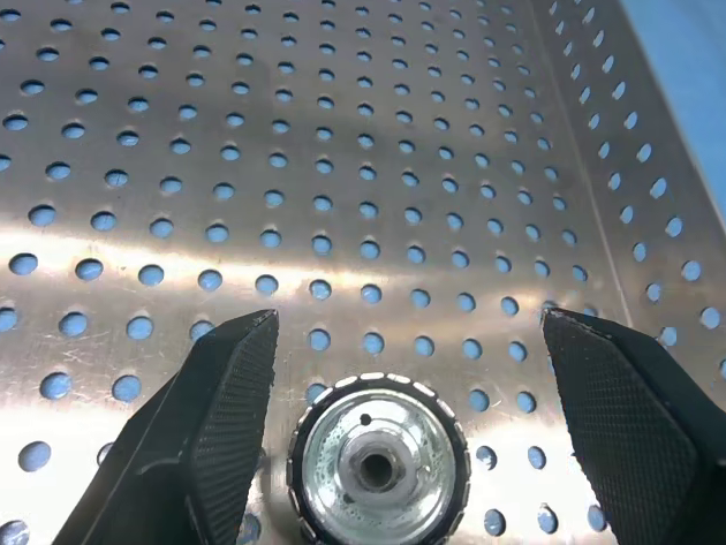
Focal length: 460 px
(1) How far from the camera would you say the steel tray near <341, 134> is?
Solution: 0.205 m
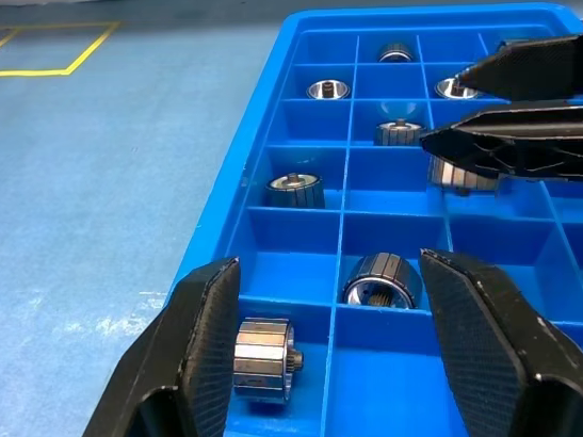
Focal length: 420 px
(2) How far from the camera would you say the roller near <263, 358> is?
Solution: 0.156 m
